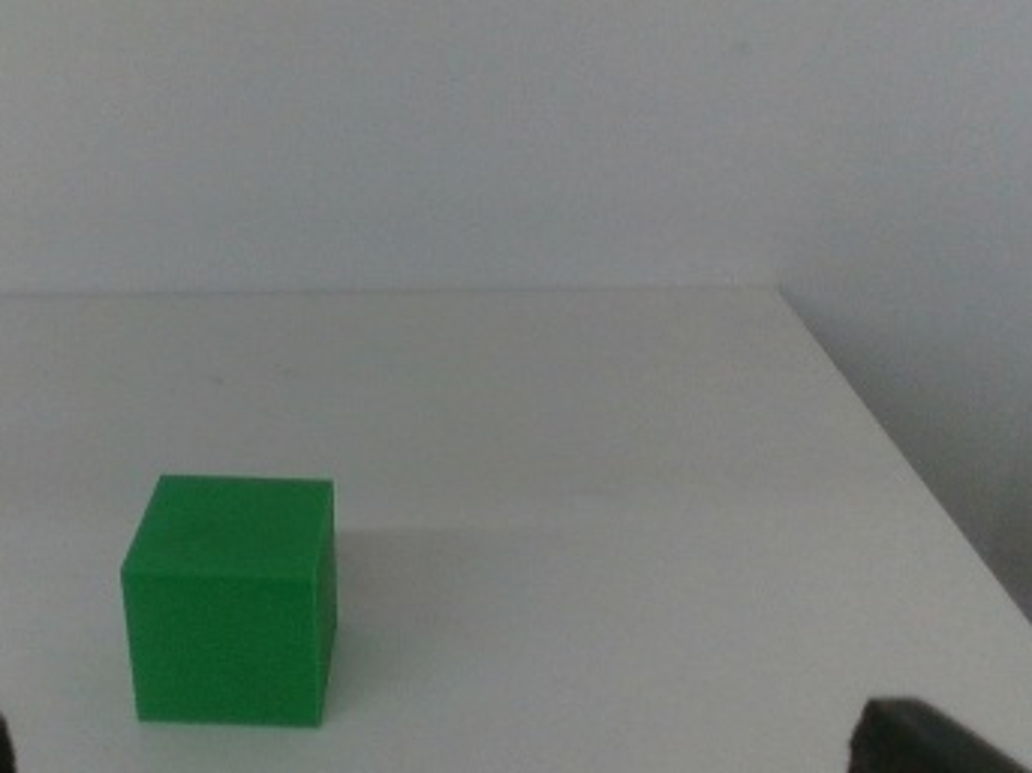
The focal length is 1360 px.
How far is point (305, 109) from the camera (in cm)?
60.8
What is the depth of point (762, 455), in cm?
52.1
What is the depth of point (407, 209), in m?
0.634
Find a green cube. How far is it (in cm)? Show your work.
Position in the image: (233, 557)
Edge pixels: (228, 479), (228, 720)
Size in the image = 720 - 479 = 241 px
True size ~ 6.7 cm
Depth = focal length * true size / size in the image = 1360 * 6.7 / 241 = 37.8 cm
